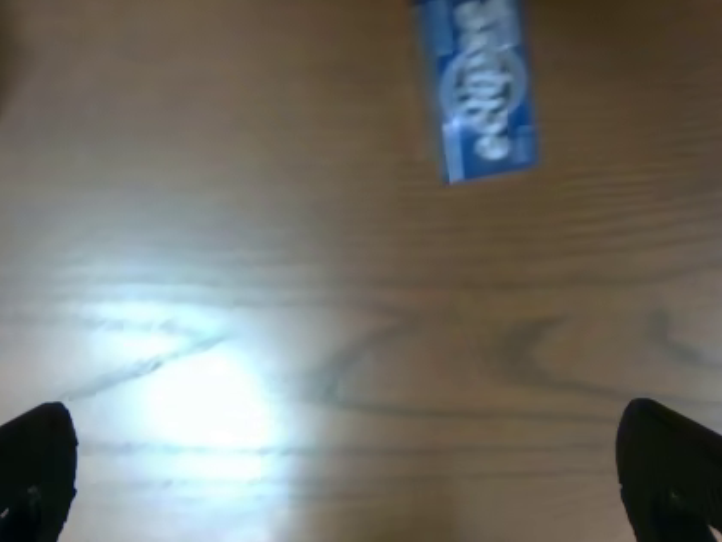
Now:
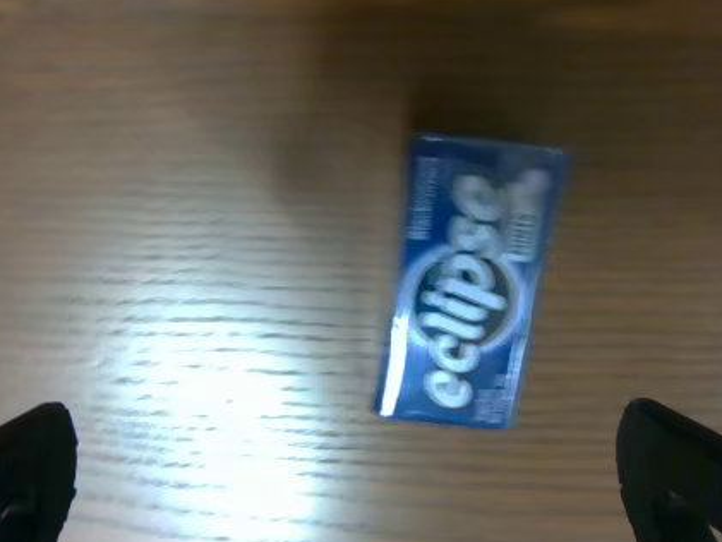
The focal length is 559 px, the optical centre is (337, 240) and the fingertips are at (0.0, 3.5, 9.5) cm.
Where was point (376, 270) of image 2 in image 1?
[409, 88]
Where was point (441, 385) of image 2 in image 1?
[486, 146]
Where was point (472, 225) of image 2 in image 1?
[474, 34]
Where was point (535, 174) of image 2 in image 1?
out of view
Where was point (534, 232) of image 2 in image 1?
[515, 25]
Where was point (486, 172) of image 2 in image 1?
out of view
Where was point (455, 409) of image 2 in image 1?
[499, 159]
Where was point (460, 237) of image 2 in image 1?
[469, 45]
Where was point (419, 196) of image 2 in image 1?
[435, 27]
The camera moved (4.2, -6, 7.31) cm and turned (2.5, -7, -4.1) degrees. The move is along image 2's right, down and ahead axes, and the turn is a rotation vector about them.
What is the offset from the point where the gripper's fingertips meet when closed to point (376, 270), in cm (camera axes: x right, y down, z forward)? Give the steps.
In image 1: (409, 88)
Lens distortion: small
Corrected for the turn = (409, 88) rotated by (-2.5, 7, 4.1) degrees = (489, 119)
Parallax in y = 119 - 270 = -151 px
Pixels from centre = 119 - 240 = -121 px
Depth = (focal length * move down - pixels from centre * move ahead) / parallax = (559 * (-6) - (-121) * 7.31) / (-151) = (-3354 - (-884.51)) / (-151) = -2469.49 / (-151) = 16.4 cm
Right of the camera = (x - centre x) * depth / focal length = (376 - 337) * 16.4 / 559 = 1.1 cm
Down from the camera = (y - centre y) * depth / focal length = (270 - 240) * 16.4 / 559 = 0.9 cm
From the fingertips = (right, down, depth) - fingertips = (1.1, 0.9, 16.4) - (0.0, 3.5, 9.5) = (1.1, -2.6, 6.9) cm
Between the fingers? no
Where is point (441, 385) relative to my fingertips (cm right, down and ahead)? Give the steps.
In image 1: (486, 146)
Lens distortion: small
Corrected for the turn = (486, 146) rotated by (-2.5, 7, 4.1) degrees = (567, 181)
Parallax in y = 181 - 385 = -204 px
Pixels from centre = 181 - 240 = -59 px
Depth = (focal length * move down - pixels from centre * move ahead) / parallax = (559 * (-6) - (-59) * 7.31) / (-204) = (-3354 - (-431.29)) / (-204) = -2922.71 / (-204) = 14.3 cm
Right of the camera = (x - centre x) * depth / focal length = (441 - 337) * 14.3 / 559 = 2.7 cm
Down from the camera = (y - centre y) * depth / focal length = (385 - 240) * 14.3 / 559 = 3.7 cm
From the fingertips = (right, down, depth) - fingertips = (2.7, 3.7, 14.3) - (0.0, 3.5, 9.5) = (2.7, 0.2, 4.8) cm
Between the fingers? no
